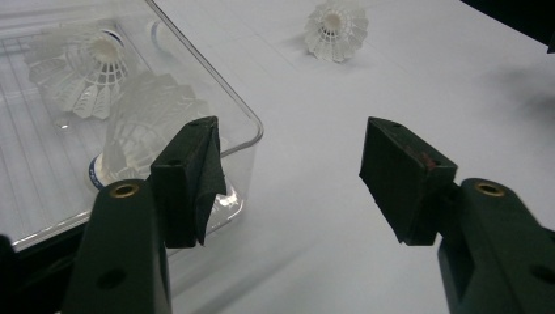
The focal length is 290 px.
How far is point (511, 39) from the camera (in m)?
0.421
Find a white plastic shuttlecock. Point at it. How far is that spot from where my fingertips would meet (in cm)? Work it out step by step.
Where the fingertips would meet: at (290, 144), depth ≈ 10.8 cm
White plastic shuttlecock: at (335, 28), depth ≈ 29.9 cm
Forward = object depth − fingertip depth = 29.9 − 10.8 = 19.1 cm
Right of the fingertips ≈ 5.6 cm
Down from the fingertips ≈ -13.2 cm
Distance = √(forward² + right² + down²) = √(19.1² + 5.6² + (-13.2)²) = 23.9 cm
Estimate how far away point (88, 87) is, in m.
0.214
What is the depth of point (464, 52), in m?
0.375
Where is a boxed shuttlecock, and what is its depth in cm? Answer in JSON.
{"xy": [109, 80], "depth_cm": 22.2}
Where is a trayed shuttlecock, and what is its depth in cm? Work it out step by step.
Location: (159, 105)
Edges: (90, 177), (180, 85)
Span in pixels = √((180 − 90)² + (177 − 85)²) = 129 px
True span ≈ 6.9 cm
Distance = focal length × true span / span in pixels = 290 × 6.9 / 129 = 15.5 cm
